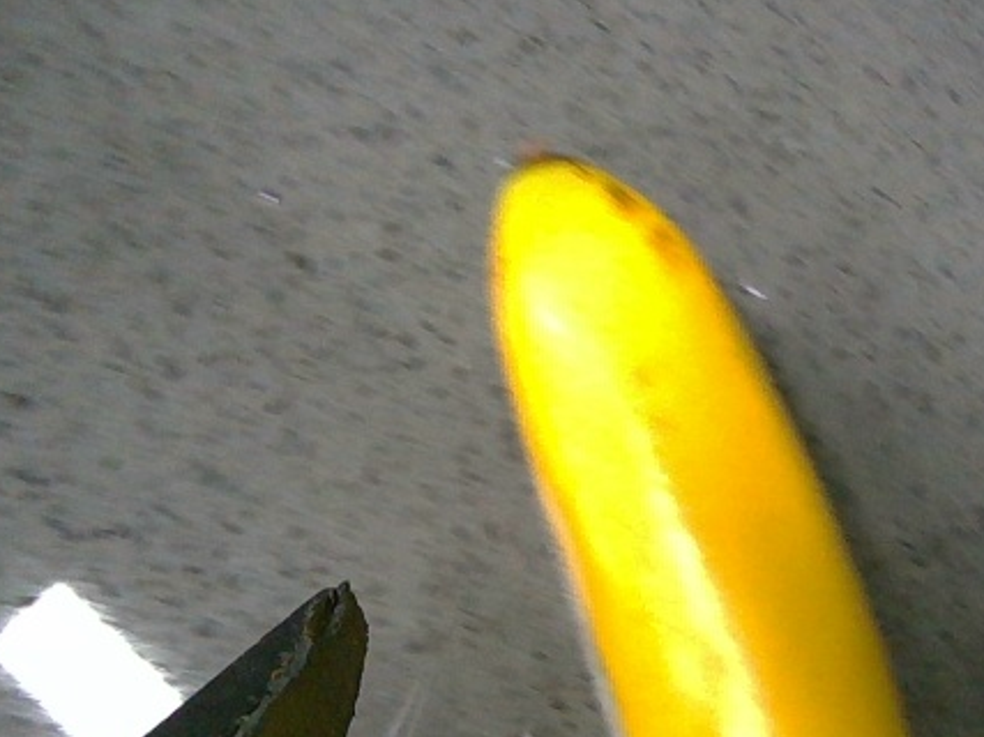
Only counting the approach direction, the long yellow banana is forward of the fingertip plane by 20 mm.
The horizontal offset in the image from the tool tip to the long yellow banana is 2 mm left.
